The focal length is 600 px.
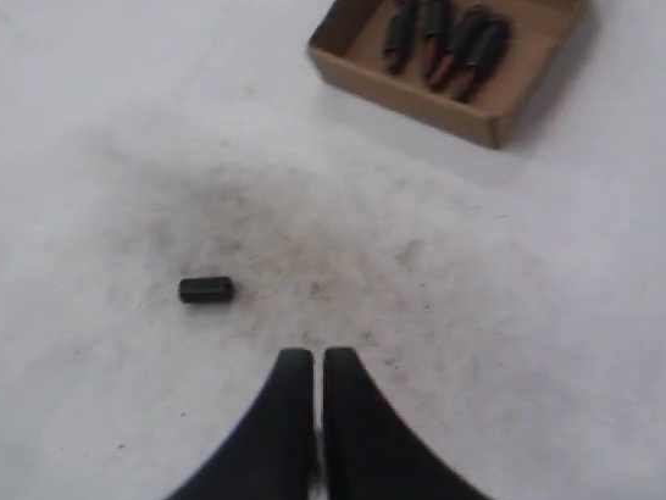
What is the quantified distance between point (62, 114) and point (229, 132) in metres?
0.17

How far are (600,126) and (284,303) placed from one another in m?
0.24

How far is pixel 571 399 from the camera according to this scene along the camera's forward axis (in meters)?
0.34

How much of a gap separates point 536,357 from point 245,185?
0.23 metres

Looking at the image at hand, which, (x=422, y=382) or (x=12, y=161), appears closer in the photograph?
(x=422, y=382)

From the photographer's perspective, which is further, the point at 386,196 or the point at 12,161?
the point at 12,161

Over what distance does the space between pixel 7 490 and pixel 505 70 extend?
0.45 meters

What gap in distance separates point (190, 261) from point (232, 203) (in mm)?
53

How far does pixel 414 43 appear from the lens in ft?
1.51

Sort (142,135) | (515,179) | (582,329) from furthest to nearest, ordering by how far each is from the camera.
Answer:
(142,135), (515,179), (582,329)

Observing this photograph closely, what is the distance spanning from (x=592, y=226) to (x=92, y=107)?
0.42 m

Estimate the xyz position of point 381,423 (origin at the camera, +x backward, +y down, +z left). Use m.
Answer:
(-0.088, 0.025, -0.007)

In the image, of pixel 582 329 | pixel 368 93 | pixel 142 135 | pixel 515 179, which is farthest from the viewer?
pixel 142 135

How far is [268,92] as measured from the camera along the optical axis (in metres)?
0.48

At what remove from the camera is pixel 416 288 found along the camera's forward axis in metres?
0.39

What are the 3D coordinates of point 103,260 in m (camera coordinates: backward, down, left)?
(-0.455, 0.008, 0.176)

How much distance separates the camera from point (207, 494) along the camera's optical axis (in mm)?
70

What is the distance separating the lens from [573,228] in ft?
1.23

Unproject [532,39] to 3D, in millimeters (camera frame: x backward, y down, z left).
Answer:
(-436, -153, -145)

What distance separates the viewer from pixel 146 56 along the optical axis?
20.91 inches

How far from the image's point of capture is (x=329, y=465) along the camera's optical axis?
0.342ft

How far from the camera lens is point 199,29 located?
52.8 centimetres

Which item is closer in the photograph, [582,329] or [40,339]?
[582,329]
